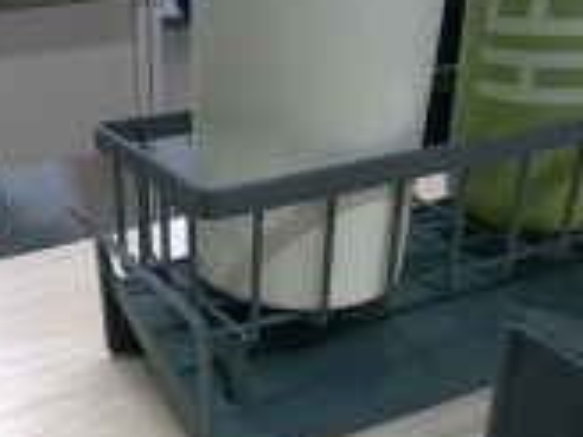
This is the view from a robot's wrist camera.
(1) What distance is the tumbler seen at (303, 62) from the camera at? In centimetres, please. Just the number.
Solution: 24.1
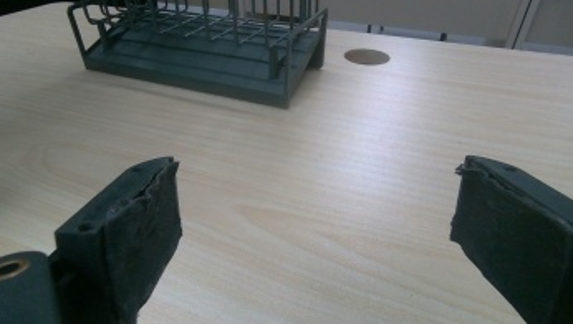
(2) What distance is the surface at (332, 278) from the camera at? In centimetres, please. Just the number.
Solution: 16.9
